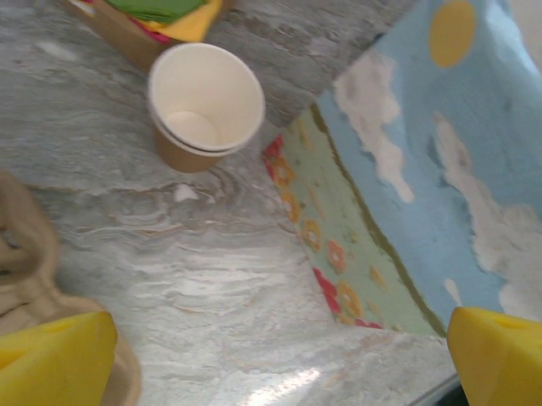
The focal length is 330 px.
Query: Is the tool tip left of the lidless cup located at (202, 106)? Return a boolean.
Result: False
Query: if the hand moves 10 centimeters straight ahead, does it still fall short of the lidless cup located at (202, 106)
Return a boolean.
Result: True
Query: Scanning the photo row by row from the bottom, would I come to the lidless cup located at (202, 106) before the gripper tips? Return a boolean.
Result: False
